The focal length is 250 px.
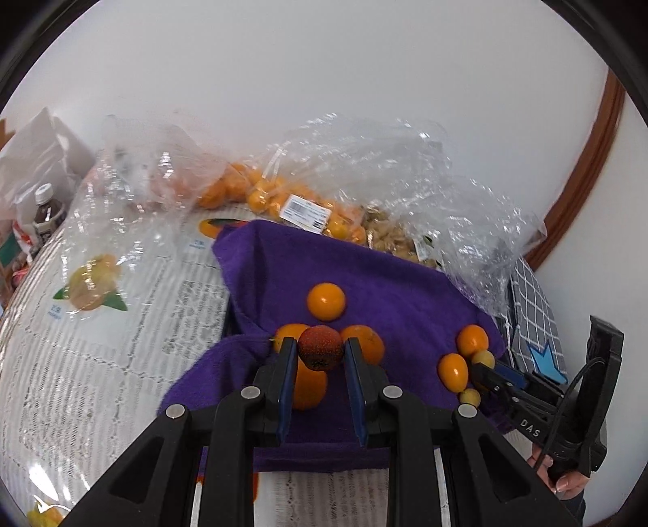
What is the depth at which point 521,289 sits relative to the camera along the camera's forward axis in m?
0.364

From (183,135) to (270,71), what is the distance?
16.7 centimetres

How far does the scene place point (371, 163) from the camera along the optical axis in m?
0.334

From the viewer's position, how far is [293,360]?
99mm

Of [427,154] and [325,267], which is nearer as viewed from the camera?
[325,267]

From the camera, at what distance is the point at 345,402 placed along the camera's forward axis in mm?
181

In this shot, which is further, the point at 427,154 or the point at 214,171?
the point at 427,154

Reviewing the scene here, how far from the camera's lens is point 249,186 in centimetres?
30.7

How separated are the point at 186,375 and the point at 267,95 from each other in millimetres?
369

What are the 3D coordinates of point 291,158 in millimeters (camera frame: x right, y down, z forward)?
(-38, -165, 306)

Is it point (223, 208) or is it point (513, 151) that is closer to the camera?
point (223, 208)

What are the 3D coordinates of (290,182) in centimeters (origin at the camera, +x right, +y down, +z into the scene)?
(-3.9, -13.2, 31.4)

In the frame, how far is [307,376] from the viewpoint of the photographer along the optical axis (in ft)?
0.501

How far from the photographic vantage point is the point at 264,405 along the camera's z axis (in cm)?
7.4

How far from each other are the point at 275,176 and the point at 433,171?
0.773 ft

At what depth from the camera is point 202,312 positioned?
19.4 centimetres

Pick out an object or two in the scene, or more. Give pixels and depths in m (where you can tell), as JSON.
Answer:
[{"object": "dark red bumpy fruit", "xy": [320, 348], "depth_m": 0.119}, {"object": "fruit-print tablecloth", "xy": [101, 324]}, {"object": "purple towel", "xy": [384, 292], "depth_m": 0.291}, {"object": "bottle", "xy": [46, 211]}]

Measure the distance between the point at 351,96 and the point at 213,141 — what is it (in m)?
0.226
